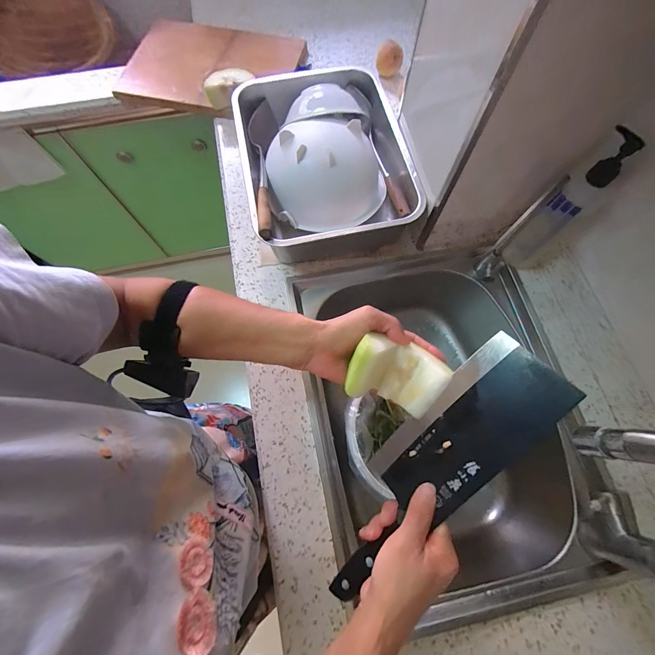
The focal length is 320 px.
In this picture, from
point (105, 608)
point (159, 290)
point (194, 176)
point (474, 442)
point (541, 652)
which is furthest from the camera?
point (194, 176)

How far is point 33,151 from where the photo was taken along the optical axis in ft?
2.64

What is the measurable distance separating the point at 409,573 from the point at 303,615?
26.8cm

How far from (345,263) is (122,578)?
517 mm

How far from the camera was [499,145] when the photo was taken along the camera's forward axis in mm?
400

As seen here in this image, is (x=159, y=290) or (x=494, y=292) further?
(x=494, y=292)

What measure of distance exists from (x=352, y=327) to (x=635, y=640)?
579 millimetres

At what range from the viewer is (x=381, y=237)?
59.6cm

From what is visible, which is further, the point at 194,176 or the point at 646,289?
the point at 194,176

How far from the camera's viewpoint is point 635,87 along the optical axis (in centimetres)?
34.9

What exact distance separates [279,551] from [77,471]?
1.166 feet

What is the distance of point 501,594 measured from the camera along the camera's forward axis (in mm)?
434

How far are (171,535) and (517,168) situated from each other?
0.59 m

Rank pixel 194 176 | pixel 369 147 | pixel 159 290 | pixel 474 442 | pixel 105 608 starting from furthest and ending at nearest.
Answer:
pixel 194 176, pixel 369 147, pixel 159 290, pixel 474 442, pixel 105 608

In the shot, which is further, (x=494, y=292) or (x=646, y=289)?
(x=494, y=292)

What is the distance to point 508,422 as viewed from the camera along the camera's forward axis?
27.0 centimetres

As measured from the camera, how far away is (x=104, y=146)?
865 millimetres

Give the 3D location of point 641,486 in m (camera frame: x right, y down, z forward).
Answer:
(0.467, 0.237, 0.469)

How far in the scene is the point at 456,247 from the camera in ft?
1.99

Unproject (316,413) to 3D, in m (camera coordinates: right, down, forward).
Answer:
(-0.019, 0.140, 0.512)

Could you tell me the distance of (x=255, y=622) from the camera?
398 millimetres

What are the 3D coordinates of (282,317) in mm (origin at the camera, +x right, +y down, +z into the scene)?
(-45, -10, 315)

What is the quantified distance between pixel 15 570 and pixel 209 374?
0.86 metres
